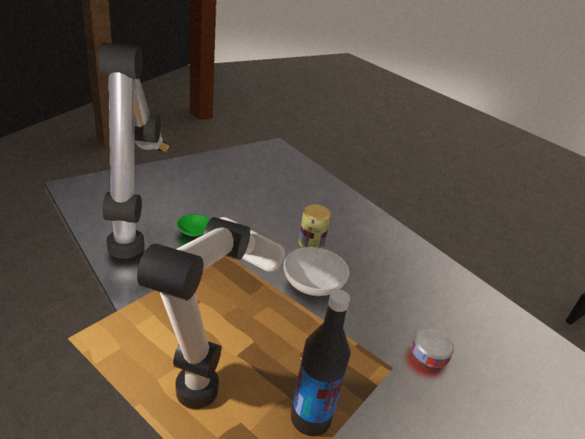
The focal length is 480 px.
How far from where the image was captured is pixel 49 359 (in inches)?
79.23

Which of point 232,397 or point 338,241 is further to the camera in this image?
point 338,241

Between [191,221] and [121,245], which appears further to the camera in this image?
[191,221]

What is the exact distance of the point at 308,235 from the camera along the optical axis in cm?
126.8

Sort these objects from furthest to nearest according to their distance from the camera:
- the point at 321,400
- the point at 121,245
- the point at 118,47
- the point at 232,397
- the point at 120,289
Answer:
the point at 121,245, the point at 120,289, the point at 118,47, the point at 232,397, the point at 321,400

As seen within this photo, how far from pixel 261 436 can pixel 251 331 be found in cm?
24.2

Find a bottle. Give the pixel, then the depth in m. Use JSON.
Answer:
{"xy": [322, 370], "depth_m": 0.753}

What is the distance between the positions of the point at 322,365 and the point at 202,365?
0.210 meters

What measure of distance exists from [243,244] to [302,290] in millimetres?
344

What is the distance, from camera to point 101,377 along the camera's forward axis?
197.3 cm

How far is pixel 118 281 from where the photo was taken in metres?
1.113

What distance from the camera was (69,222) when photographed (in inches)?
50.21

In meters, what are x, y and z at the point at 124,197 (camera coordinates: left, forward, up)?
(0.389, 1.112, 0.052)

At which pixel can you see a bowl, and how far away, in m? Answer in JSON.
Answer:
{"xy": [192, 224], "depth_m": 1.327}

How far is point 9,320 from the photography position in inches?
84.99

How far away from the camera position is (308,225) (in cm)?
125.4

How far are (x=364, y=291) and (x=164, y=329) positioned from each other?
1.598 feet

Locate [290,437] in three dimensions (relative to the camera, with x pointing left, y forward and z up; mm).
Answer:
(3, 844, -383)

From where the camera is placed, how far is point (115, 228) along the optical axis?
1.155 m

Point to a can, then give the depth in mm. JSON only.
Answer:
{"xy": [432, 347], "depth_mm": 1014}
